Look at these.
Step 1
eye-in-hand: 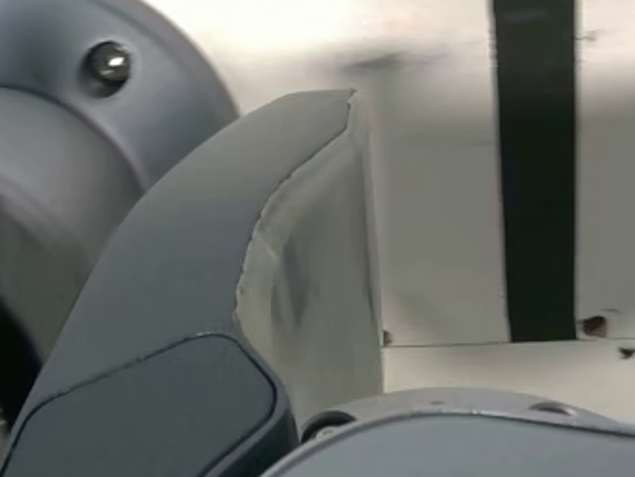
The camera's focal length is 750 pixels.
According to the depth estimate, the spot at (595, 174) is 19 cm from the camera.
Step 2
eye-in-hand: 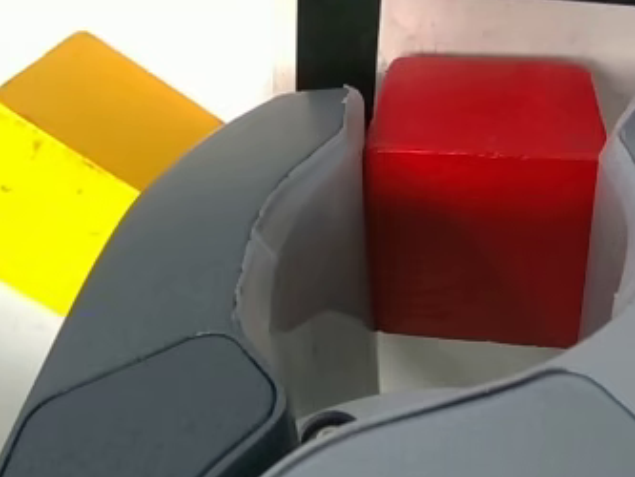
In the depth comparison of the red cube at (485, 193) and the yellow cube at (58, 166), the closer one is the red cube.
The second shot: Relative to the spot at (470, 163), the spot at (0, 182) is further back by 3 cm.
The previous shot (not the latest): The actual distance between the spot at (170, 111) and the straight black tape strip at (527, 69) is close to 9 cm.
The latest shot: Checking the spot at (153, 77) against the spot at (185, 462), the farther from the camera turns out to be the spot at (153, 77).
